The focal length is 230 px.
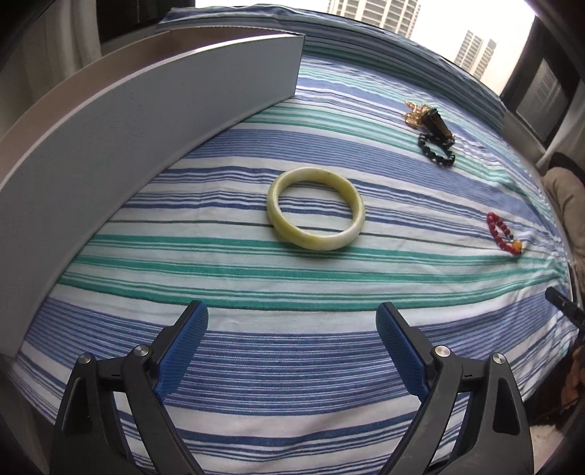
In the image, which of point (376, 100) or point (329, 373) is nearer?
point (329, 373)

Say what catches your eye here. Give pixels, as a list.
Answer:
- jade bangle [315, 207]

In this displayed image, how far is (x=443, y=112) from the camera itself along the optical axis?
372 millimetres

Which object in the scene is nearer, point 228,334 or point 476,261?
point 228,334

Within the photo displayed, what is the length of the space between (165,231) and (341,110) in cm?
27.0

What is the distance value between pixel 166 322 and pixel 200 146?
167mm

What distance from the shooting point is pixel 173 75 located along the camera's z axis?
4.64 inches

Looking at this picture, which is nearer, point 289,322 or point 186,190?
point 289,322

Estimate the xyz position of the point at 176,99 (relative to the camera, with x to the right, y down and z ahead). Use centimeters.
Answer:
(-9.2, -11.5, 13.9)

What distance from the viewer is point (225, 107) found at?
0.628 feet

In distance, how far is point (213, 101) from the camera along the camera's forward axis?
17.4 cm

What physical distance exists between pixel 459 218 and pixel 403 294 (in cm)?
13.5

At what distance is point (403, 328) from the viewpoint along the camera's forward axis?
0.274 ft

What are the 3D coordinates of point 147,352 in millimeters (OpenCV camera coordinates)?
(-54, 42, 65)

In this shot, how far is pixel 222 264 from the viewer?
14.4cm

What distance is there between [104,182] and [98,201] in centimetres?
1.6

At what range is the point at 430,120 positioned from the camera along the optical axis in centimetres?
27.1

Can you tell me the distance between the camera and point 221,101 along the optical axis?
18.1 centimetres
